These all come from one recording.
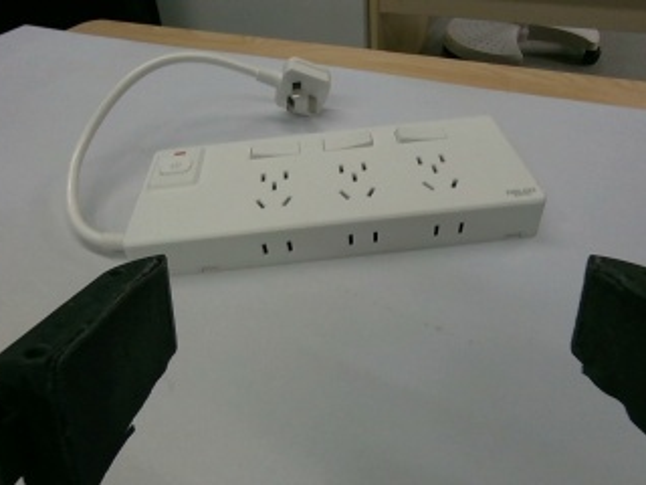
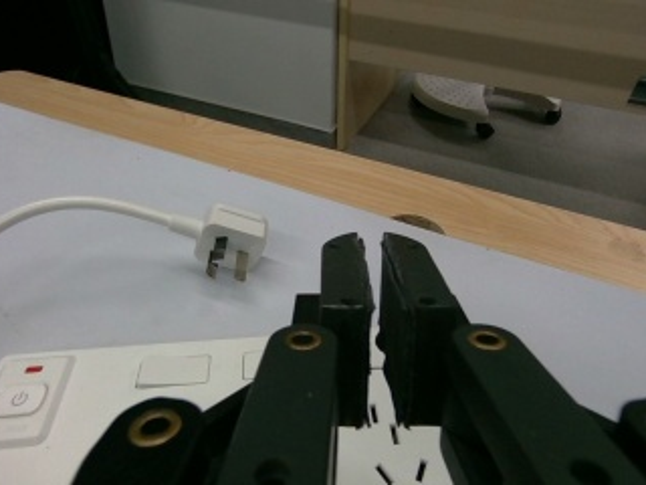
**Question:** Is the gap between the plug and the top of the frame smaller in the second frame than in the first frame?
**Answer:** No

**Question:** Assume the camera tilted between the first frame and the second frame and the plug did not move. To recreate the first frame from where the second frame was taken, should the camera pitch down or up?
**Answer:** Down

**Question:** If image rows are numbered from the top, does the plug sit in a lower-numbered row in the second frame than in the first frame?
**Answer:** No

